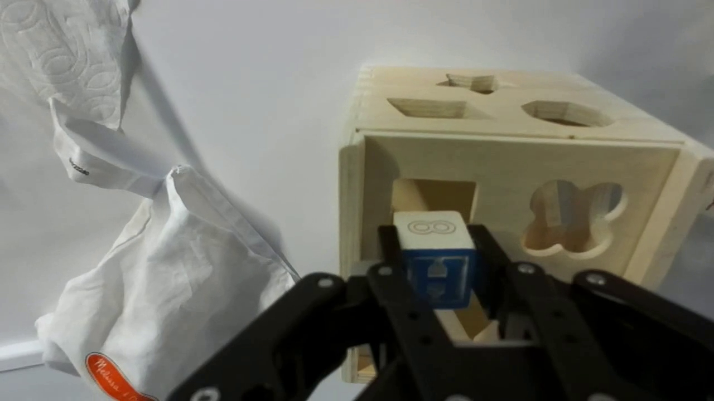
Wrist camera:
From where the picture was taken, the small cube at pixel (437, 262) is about 148 mm away.
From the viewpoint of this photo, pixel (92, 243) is 361 mm away.
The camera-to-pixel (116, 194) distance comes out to 336 mm.
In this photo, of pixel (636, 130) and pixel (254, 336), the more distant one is pixel (636, 130).
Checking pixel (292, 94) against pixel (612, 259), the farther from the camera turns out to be pixel (292, 94).
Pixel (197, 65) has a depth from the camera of 281 mm.
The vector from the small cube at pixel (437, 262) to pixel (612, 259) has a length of 94 mm.
